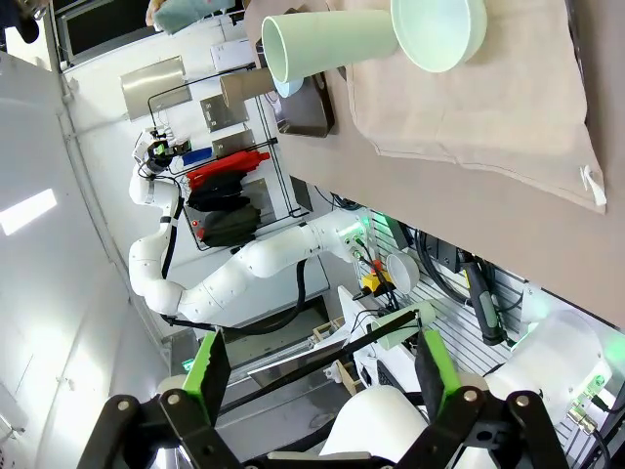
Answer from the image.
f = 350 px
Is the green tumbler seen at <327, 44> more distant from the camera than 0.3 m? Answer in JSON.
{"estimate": true}

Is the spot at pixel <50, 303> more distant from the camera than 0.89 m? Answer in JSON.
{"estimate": true}

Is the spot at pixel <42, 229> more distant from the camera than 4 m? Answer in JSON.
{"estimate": false}

